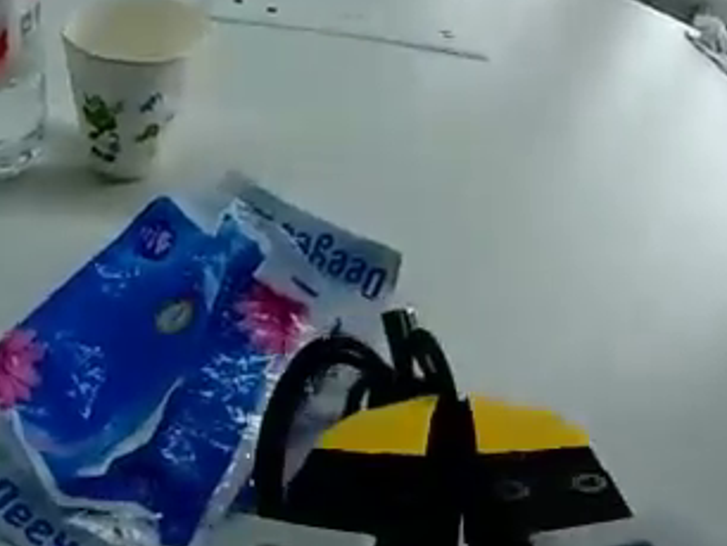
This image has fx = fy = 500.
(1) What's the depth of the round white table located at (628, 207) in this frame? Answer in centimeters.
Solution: 38.5
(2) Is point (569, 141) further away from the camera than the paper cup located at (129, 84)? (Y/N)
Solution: Y
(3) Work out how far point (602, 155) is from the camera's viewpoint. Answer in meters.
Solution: 0.429
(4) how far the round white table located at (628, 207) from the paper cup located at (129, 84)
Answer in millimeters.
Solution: 385
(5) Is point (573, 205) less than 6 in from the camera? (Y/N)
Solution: N
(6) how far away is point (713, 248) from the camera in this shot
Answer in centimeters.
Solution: 39.2
